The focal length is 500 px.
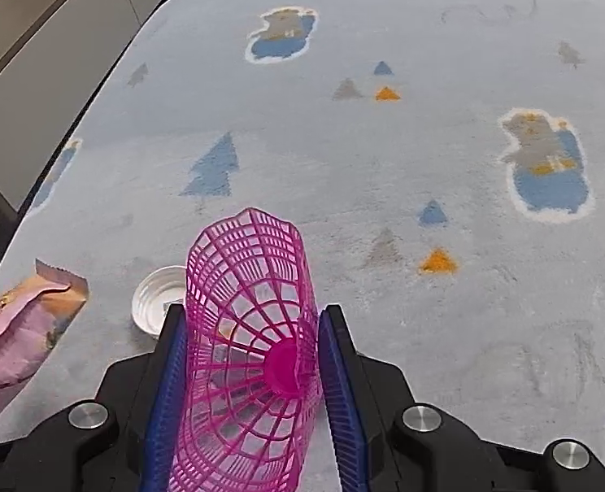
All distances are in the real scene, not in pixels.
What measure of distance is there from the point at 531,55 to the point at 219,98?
0.237 metres

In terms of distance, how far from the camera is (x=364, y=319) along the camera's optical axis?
234 mm

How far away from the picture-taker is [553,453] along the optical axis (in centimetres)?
7.0

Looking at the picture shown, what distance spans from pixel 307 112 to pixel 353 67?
0.058 metres

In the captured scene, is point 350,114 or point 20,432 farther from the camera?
point 350,114

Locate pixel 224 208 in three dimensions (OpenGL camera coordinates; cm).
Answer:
(-4.6, 2.2, -28.9)

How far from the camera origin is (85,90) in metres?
0.838

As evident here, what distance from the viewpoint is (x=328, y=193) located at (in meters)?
0.283

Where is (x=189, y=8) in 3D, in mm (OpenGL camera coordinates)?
(-110, 239, -454)

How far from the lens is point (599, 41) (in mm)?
323

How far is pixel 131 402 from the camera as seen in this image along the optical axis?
8.4cm

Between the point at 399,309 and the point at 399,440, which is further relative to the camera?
the point at 399,309

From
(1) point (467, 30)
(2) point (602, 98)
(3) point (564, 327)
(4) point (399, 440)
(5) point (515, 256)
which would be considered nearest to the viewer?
(4) point (399, 440)

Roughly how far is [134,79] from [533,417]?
0.382 meters

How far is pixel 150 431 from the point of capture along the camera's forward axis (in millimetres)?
78

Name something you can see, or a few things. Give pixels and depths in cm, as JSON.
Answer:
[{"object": "pink plastic shuttlecock", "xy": [250, 370], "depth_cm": 13.7}, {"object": "pale blue patterned rug", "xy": [534, 183], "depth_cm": 26.0}]

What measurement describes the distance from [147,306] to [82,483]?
192 mm

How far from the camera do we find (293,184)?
0.291 meters
